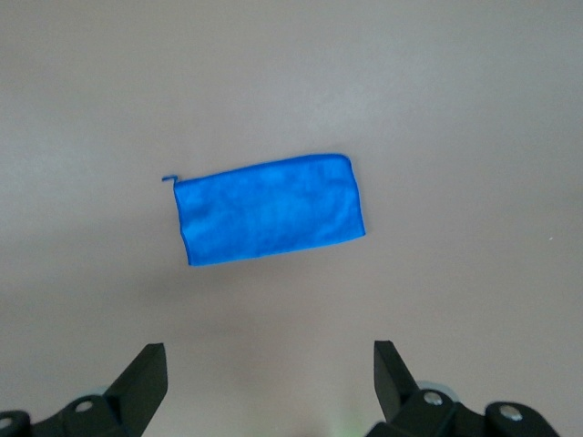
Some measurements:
Measured in 3D, the distance from the spot at 251,298 to the spot at 336,69 is 39.7 cm.
The distance from the spot at 547,265 to the spot at 66,379 is 87.7 cm.
In this image, the depth of the spot at 251,298 is roughly 60.9 cm.
The Euclidean distance from the spot at 319,242 to the spot at 99,64 measures 44.3 cm.
Seen from the camera, the spot at 319,242 lies at a depth of 59.0 cm.
The image puts the spot at 66,379 at a depth of 63.8 cm.
The camera's distance to the spot at 336,69 comes out to 53.9 cm.
The distance between the lens and the spot at 547,265 is 59.8 cm.
